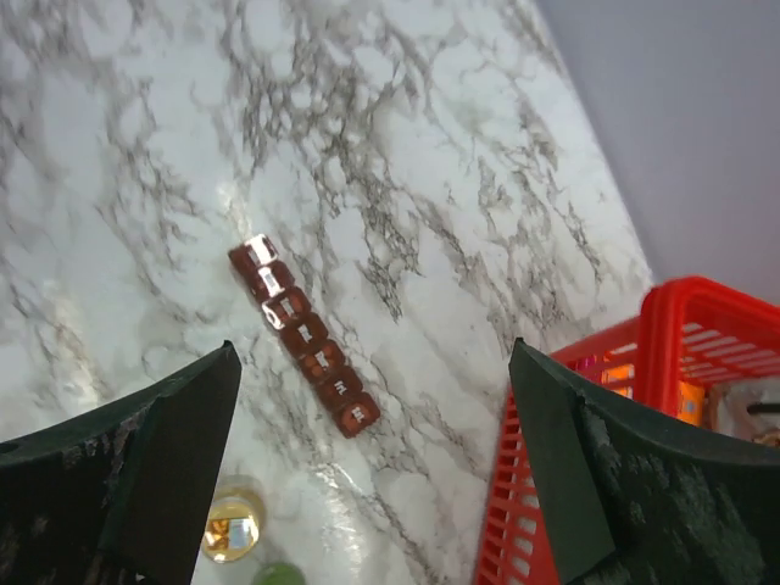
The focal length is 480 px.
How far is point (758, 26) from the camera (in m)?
0.42
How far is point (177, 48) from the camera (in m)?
0.48
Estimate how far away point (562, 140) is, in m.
0.59
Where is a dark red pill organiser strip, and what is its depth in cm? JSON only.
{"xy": [305, 335], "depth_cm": 42.9}
